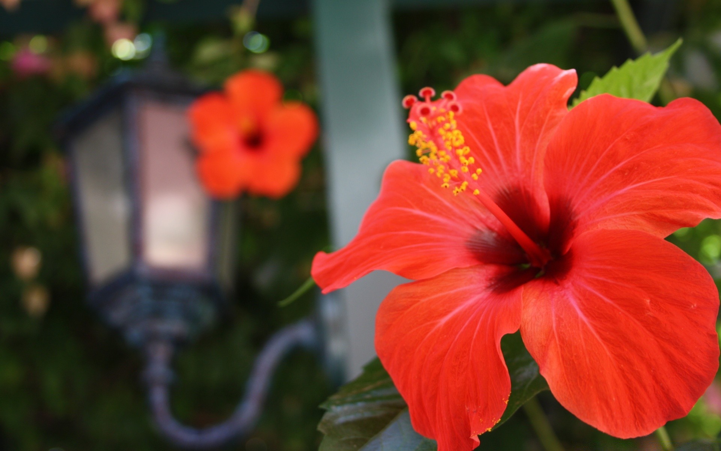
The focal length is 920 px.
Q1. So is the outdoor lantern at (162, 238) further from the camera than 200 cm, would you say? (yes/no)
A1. No

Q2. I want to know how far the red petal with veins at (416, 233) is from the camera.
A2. The camera is 33.4 cm from the red petal with veins at (416, 233).

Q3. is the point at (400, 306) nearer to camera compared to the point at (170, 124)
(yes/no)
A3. Yes

